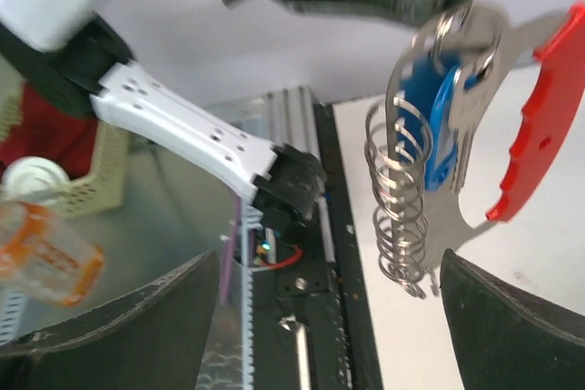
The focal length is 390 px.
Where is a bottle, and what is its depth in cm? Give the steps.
Location: (22, 247)
Endpoints: (0, 281), (36, 204)
Size in pixels = √((36 - 0)² + (281 - 204)²) = 85 px
Real size ≈ 9.6 cm
Distance from the camera = focal length × real size / size in pixels = 390 × 9.6 / 85 = 44.0 cm
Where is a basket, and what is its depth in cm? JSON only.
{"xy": [92, 195], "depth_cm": 60.7}
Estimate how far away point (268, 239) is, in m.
0.56
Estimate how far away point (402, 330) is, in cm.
47.9
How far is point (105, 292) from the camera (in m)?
0.56
